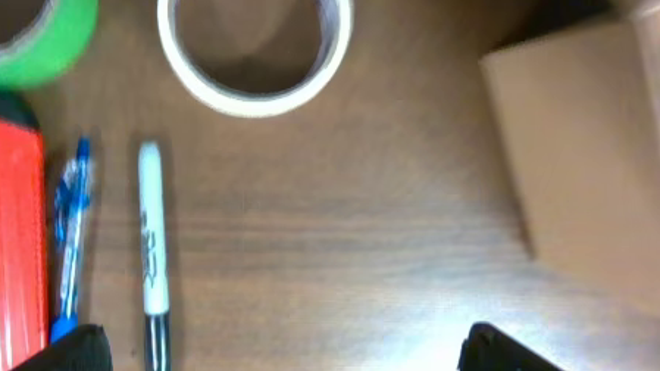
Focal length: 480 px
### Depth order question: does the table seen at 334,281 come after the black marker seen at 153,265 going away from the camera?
Yes.

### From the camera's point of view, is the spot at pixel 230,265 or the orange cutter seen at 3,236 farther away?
spot at pixel 230,265

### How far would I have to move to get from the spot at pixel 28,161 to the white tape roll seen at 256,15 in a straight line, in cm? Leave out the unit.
13.1

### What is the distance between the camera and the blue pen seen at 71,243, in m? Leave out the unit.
0.223

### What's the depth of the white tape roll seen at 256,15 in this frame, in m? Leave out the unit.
0.242

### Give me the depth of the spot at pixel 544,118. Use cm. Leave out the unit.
25.4

